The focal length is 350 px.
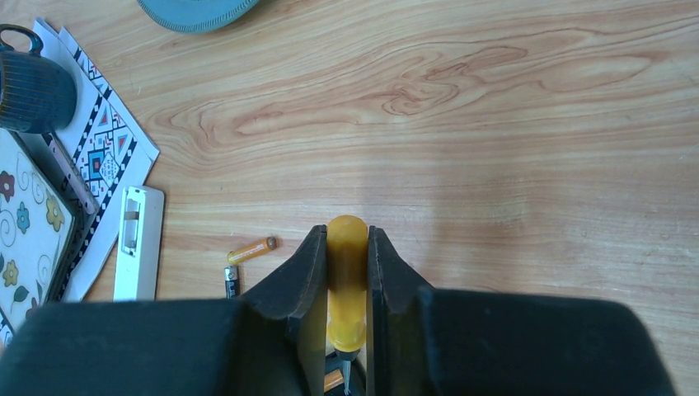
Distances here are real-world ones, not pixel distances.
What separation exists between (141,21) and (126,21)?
0.025m

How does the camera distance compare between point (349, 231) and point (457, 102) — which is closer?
point (349, 231)

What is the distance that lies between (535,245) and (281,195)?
167 mm

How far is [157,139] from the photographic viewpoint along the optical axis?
32.8cm

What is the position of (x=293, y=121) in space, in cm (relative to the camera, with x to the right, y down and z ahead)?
(-3.7, -5.3, 25.3)

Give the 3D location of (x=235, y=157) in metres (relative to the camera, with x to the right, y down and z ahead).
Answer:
(-0.088, -0.030, 0.281)

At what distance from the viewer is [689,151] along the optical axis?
15.3 centimetres

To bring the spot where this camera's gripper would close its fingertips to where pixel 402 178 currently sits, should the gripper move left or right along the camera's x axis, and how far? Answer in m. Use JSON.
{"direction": "right", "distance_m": 0.041}

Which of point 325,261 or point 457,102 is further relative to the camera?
point 457,102

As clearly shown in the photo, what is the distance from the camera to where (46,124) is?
0.383 m

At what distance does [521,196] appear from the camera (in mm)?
185

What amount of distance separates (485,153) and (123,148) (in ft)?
1.121

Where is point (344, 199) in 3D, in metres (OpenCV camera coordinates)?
(-0.001, 0.002, 0.235)

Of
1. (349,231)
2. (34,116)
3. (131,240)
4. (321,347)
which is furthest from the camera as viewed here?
(34,116)

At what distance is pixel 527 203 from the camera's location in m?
0.183

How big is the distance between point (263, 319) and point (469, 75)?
0.629ft

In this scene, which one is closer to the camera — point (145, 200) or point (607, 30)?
point (607, 30)

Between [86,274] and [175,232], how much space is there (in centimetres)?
15.7

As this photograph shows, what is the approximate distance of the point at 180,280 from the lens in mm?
317

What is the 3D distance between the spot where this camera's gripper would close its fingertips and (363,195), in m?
0.083

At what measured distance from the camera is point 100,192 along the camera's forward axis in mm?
376

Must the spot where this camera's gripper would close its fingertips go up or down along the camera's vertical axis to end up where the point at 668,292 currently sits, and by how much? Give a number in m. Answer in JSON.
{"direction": "down", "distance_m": 0.025}

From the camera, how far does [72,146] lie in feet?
1.315

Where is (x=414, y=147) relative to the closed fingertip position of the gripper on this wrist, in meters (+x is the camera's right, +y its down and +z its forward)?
(0.047, -0.047, 0.063)

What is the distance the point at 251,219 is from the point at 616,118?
235mm

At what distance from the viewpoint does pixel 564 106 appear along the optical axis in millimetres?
175

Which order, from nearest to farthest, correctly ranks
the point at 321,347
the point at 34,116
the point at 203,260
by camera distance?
the point at 321,347 < the point at 203,260 < the point at 34,116
